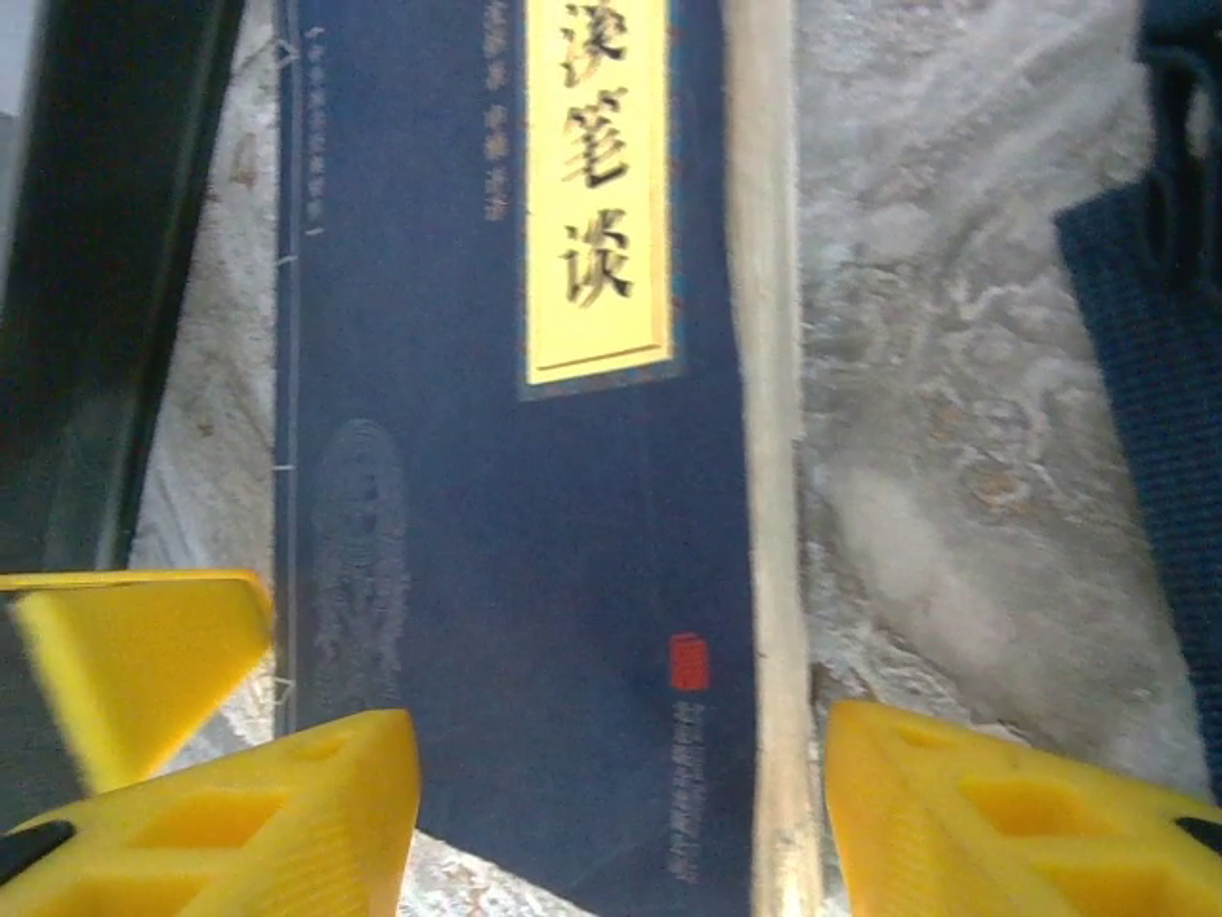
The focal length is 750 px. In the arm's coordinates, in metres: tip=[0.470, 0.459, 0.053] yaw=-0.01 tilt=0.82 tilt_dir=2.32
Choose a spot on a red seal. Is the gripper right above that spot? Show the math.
Red seal: pixel (688, 663)
Going straight down, the gripper lands at: (669, 723)
Offset right in the image ≈ 0.004 m
Offset up in the image ≈ 0.008 m
Image right, in the arm's axes = (cos(yaw), sin(yaw)) = (cos(-0.01), sin(-0.01)) = (1.000, -0.010)
Image up, in the arm's axes = (-sin(yaw), cos(yaw)) = (0.010, 1.000)
Move = offset right * image right + offset up * image up = 0.004 * (1.000, -0.010) + 0.008 * (0.010, 1.000) = (0.004, 0.008) m
Target = tip + move = (0.470, 0.459) + (0.004, 0.008) = (0.474, 0.467) m
Length of the move = sqrt(0.004^2 + 0.008^2) = 0.009 m
Lined up (within 0.02 m)? 0.009 < 0.02, so yes
